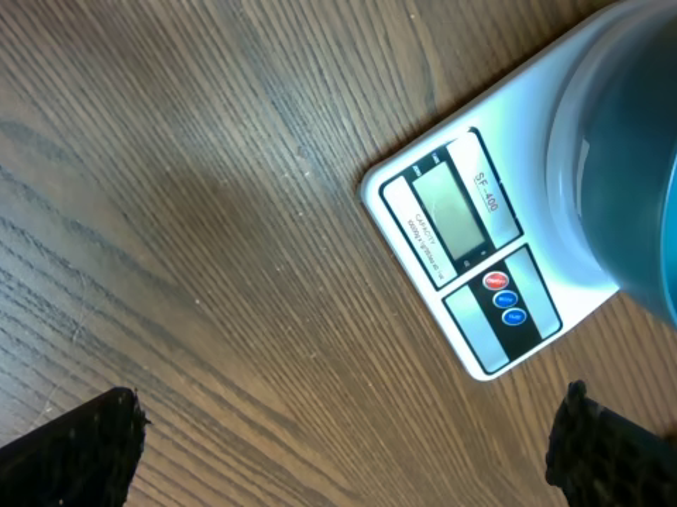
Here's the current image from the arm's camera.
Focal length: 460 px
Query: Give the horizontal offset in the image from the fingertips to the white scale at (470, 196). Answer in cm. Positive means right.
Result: 5.8
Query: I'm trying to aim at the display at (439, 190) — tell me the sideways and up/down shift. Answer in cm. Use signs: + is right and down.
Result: (4.2, -0.2)
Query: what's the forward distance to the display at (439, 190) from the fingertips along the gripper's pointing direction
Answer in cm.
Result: 14.4
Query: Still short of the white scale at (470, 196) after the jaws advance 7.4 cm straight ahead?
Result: Yes
